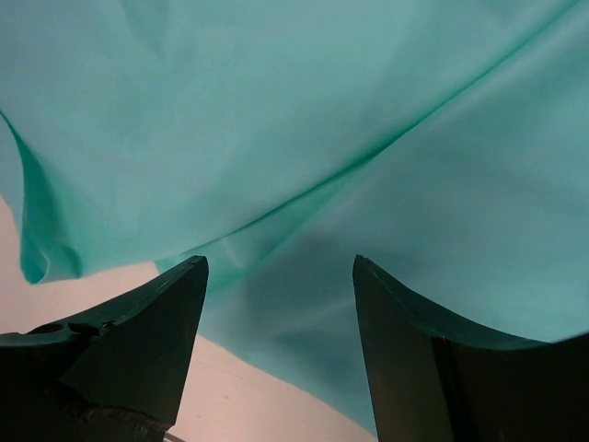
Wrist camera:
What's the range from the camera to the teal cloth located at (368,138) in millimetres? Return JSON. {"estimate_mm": 175}
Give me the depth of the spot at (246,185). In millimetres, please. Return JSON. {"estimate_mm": 203}
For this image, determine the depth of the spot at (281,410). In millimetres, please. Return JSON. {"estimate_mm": 251}
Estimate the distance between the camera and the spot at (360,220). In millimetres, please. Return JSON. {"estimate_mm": 190}
